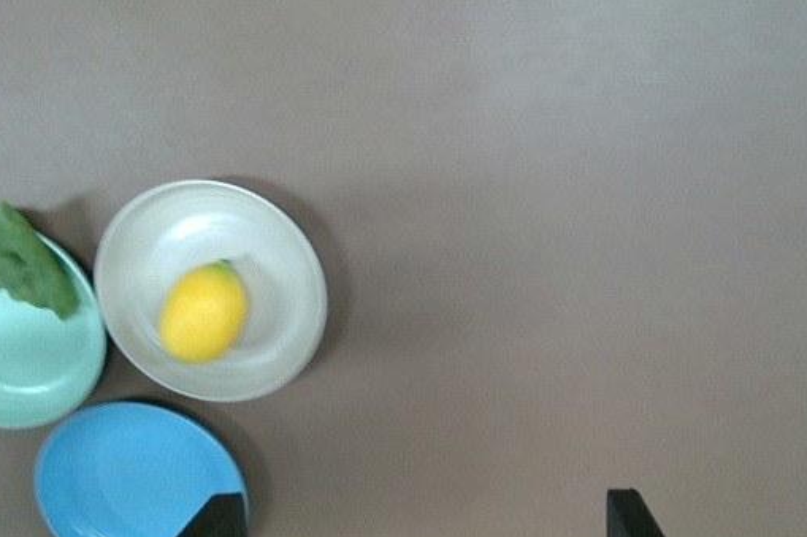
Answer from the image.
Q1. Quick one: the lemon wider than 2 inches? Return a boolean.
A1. True

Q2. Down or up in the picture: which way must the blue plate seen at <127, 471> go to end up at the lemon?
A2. up

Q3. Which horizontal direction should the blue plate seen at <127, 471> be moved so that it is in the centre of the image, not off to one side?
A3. right

